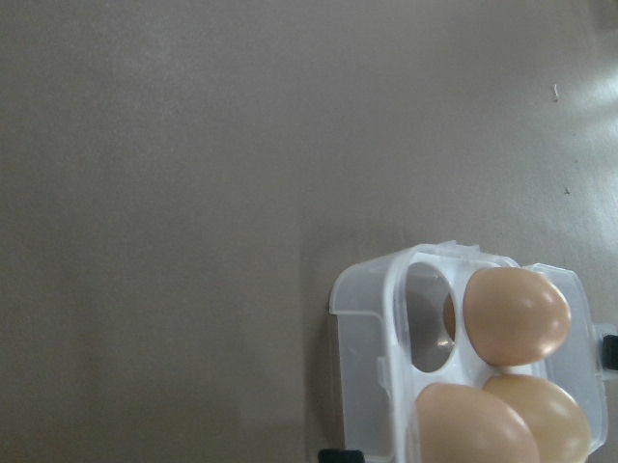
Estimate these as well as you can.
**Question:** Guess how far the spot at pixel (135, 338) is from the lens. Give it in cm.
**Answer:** 13.1

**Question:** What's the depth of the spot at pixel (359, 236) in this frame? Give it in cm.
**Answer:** 20.3

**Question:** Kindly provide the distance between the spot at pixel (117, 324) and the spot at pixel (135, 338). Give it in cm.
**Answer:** 0.7

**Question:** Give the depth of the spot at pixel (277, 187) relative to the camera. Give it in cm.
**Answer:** 17.8

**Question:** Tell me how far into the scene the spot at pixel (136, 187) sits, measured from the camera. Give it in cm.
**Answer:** 14.0

